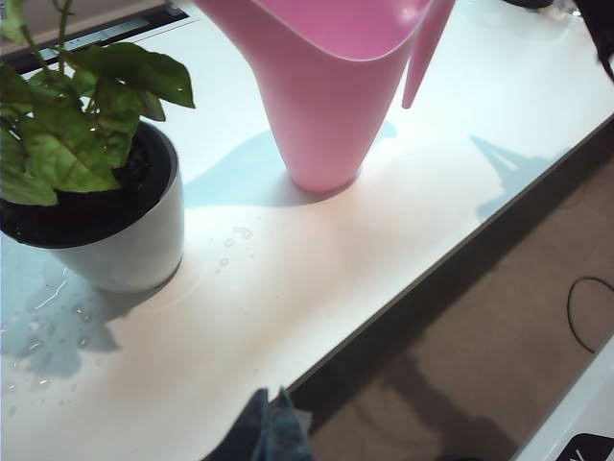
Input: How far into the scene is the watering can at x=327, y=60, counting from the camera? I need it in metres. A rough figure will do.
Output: 0.32 m
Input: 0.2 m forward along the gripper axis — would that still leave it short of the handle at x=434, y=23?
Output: yes
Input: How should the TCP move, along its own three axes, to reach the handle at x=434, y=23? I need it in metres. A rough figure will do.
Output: right by 0.11 m; up by 0.05 m; forward by 0.38 m
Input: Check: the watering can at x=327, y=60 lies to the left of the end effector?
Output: no
